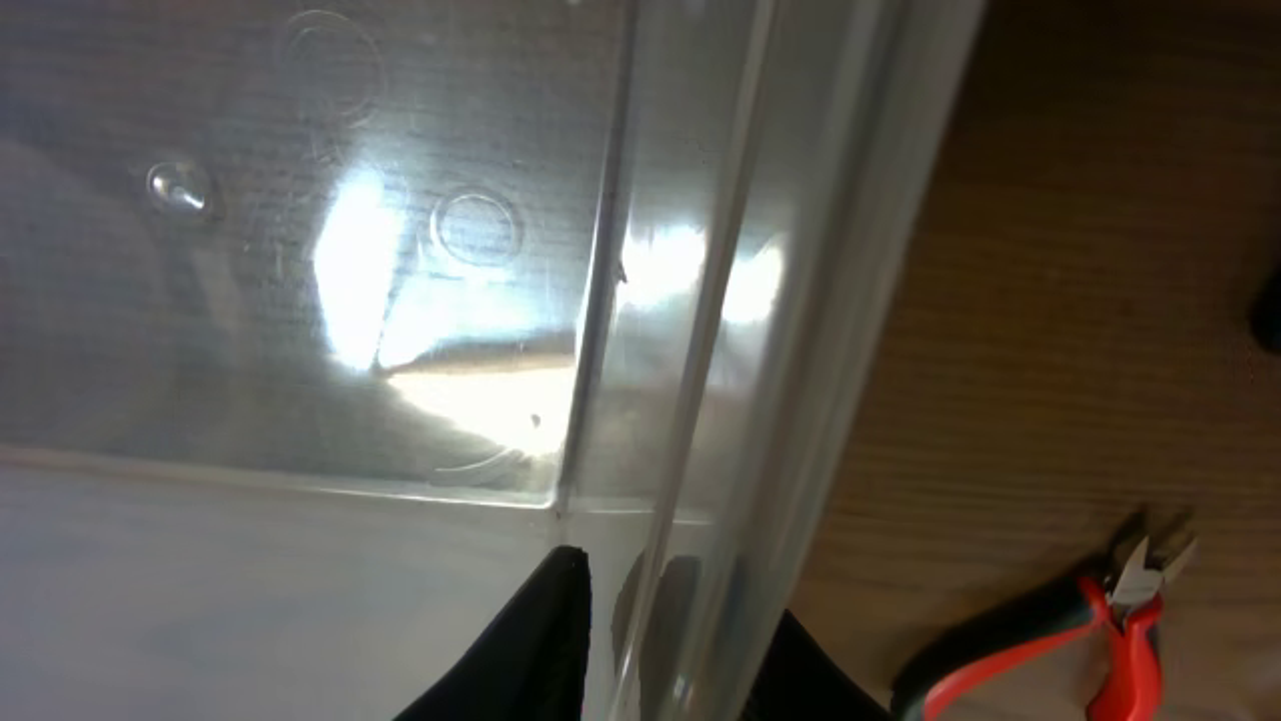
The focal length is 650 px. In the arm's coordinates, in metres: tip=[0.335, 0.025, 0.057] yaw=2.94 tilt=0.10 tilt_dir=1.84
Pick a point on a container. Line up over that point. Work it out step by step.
Container: at (451, 257)
Spot straight below the gripper: (621, 353)
Error right in the picture ≈ -0.037 m
Error up in the picture ≈ 0.025 m
Picture right, in the arm's axes = (cos(yaw), sin(yaw)) = (cos(2.94), sin(2.94)) = (-0.980, 0.200)
Picture up, in the arm's axes = (-sin(yaw), cos(yaw)) = (-0.200, -0.980)
Move = error right · picture right + error up · picture up = -0.037 · (-0.980, 0.200) + 0.025 · (-0.200, -0.980) = (0.031, -0.032) m
Goal = tip + move = (0.335, 0.025) + (0.031, -0.032) = (0.366, -0.007) m
Distance to move = √(0.031² + (-0.032)²) = 0.045 m
Lined up to begin with (within 0.02 m)? 0.045 ≥ 0.02, so no
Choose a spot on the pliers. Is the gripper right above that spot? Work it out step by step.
Pliers: at (1101, 599)
Spot straight below the gripper: (621, 353)
Error right in the picture ≈ 0.142 m
Error up in the picture ≈ -0.080 m
Picture right, in the arm's axes = (cos(yaw), sin(yaw)) = (cos(2.94), sin(2.94)) = (-0.980, 0.200)
Picture up, in the arm's axes = (-sin(yaw), cos(yaw)) = (-0.200, -0.980)
Move = error right · picture right + error up · picture up = 0.142 · (-0.980, 0.200) + (-0.080) · (-0.200, -0.980) = (-0.123, 0.107) m
Goal = tip + move = (0.335, 0.025) + (-0.123, 0.107) = (0.212, 0.132) m
Distance to move = √((-0.123)² + 0.107²) = 0.163 m
Lined up (within 0.02 m)? 0.163 ≥ 0.02, so no
